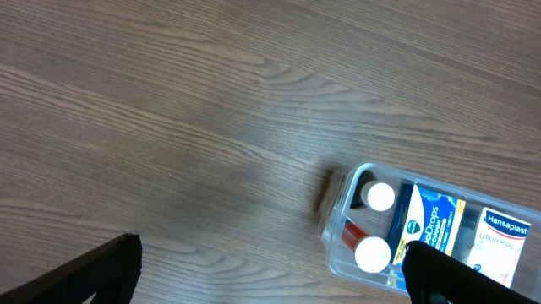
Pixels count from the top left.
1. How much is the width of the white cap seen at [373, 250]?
roughly 3.5cm
